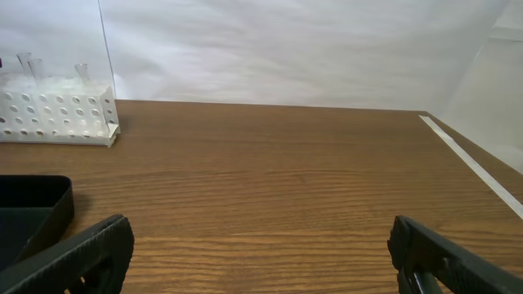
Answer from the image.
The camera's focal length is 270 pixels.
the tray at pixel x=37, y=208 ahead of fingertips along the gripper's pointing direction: 6.5 inches
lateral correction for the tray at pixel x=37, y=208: Left
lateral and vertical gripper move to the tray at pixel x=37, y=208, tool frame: Left by 10.5 inches; down by 5.3 inches
